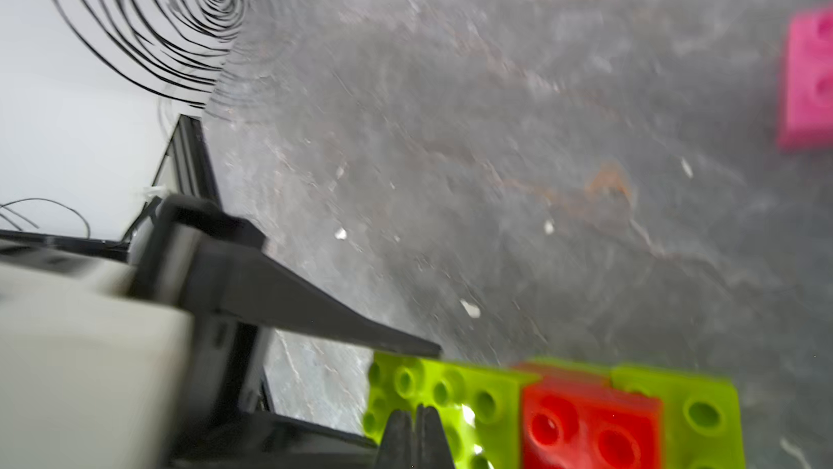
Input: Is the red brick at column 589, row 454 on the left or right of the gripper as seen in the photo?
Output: right
